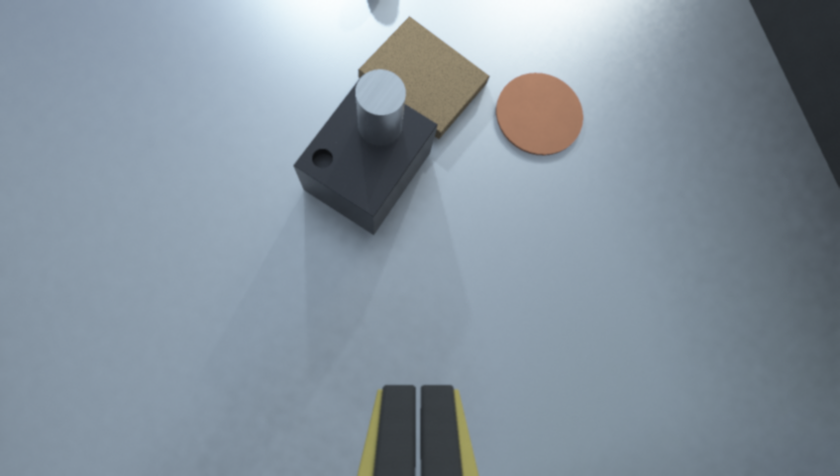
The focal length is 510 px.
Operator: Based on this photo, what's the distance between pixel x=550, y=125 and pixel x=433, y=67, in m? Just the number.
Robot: 0.136
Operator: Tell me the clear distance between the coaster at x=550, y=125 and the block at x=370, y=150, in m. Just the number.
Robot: 0.079
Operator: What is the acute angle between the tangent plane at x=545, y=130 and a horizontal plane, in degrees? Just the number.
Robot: 0
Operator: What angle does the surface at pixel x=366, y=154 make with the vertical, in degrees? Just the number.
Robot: 90
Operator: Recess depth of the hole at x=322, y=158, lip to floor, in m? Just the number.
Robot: 0.012
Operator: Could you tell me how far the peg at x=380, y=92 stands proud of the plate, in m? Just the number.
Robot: 0.058
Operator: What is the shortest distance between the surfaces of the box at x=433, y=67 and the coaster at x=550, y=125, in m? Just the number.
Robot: 0.018
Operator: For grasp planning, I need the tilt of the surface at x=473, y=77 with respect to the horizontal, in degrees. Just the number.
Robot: 0
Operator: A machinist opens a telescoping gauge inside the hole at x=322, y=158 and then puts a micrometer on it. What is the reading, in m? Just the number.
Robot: 0.018
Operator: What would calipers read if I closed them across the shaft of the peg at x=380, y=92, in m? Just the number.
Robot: 0.039
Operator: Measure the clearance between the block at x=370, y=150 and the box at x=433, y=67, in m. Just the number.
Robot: 0.017
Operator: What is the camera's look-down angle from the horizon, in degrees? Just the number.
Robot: 76
